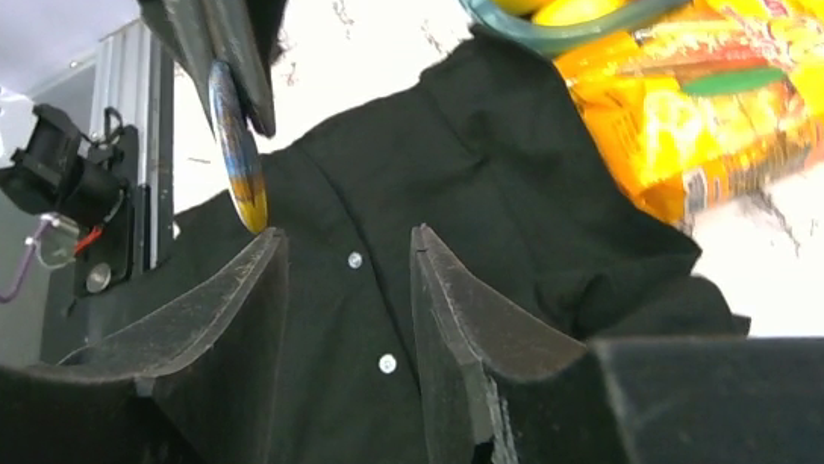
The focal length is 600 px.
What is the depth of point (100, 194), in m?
0.605
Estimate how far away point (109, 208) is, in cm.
61.8
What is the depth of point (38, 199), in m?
0.552
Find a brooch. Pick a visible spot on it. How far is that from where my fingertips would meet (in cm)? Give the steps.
Where the fingertips would meet: at (347, 241), depth ≈ 14.9 cm
Brooch: at (241, 159), depth ≈ 13.1 cm
Forward = object depth − fingertip depth = 13.1 − 14.9 = -1.8 cm
Right of the fingertips ≈ -2.3 cm
Down from the fingertips ≈ -2.0 cm
Distance = √(forward² + right² + down²) = √((-1.8)² + (-2.3)² + (-2.0)²) = 3.5 cm
